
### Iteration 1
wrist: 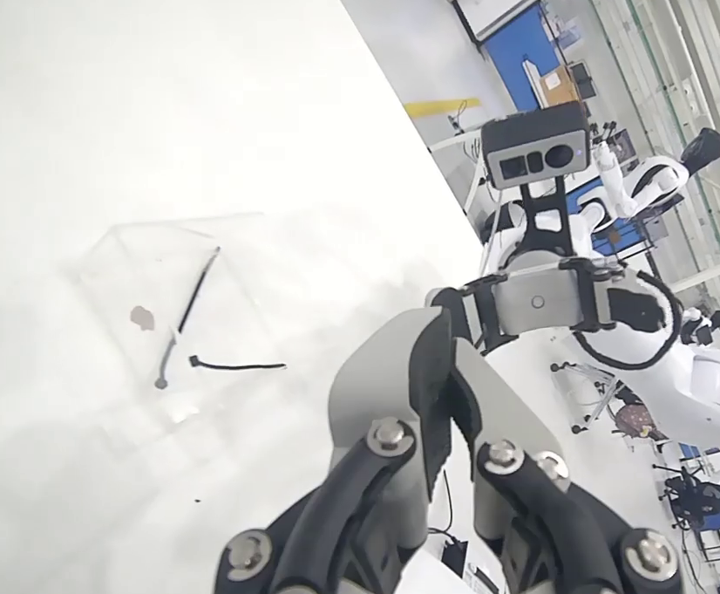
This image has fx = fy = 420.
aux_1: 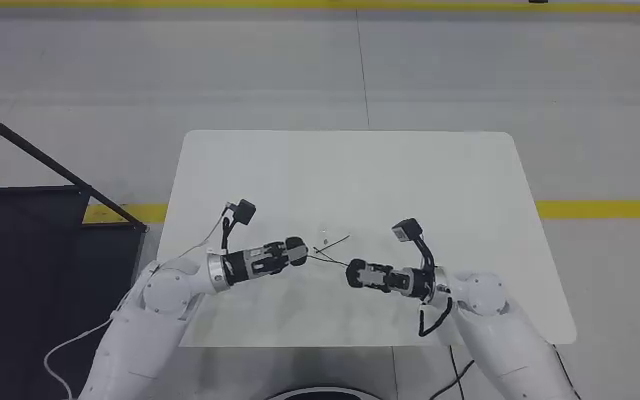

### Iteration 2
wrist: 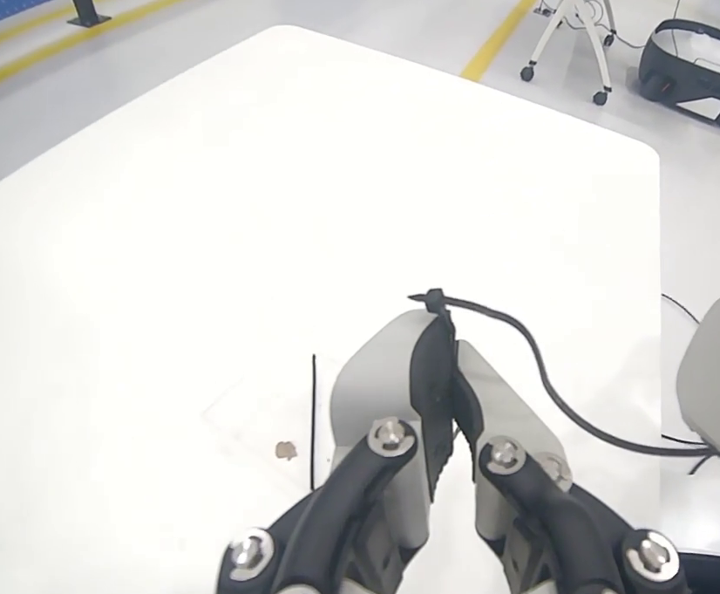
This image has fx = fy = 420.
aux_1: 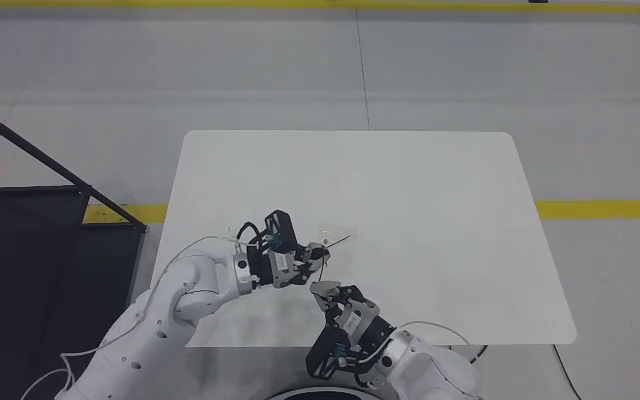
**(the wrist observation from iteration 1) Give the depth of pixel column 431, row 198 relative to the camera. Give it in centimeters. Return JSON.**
{"estimate_cm": 63.3}

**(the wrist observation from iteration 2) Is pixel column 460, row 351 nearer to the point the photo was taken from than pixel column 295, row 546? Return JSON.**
{"estimate": false}

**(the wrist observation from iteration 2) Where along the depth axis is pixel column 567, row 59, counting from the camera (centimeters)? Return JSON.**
{"estimate_cm": 232.8}

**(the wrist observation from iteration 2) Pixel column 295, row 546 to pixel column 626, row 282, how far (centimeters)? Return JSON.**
{"estimate_cm": 40.1}

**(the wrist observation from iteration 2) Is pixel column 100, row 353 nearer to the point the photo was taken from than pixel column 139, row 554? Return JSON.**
{"estimate": false}

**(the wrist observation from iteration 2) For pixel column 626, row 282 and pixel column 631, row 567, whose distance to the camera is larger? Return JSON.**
{"estimate": "pixel column 626, row 282"}

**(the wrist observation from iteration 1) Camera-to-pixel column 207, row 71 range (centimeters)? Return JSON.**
{"estimate_cm": 36.9}

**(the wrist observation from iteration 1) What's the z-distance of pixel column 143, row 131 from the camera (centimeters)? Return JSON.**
{"estimate_cm": 29.6}

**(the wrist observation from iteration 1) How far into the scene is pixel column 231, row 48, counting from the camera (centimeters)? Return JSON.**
{"estimate_cm": 40.6}

